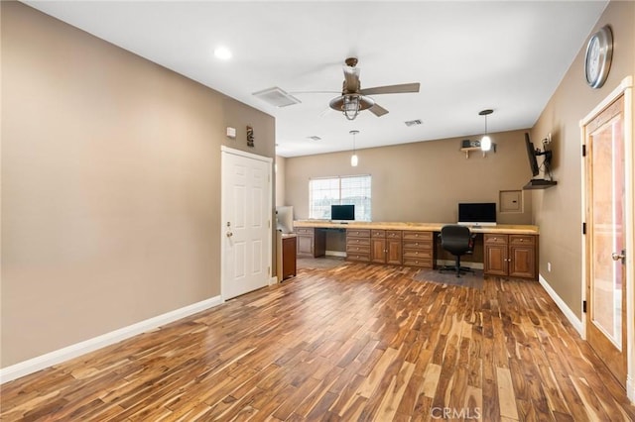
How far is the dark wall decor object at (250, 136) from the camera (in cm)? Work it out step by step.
Edge pixels: (250, 125), (250, 147)
Real size ~ 32.4 cm
Apparent size = 147 - 125 = 22 px
Focal length ~ 290 px
Depth = focal length * real size / apparent size = 290 * 32.4 / 22 = 427.1 cm
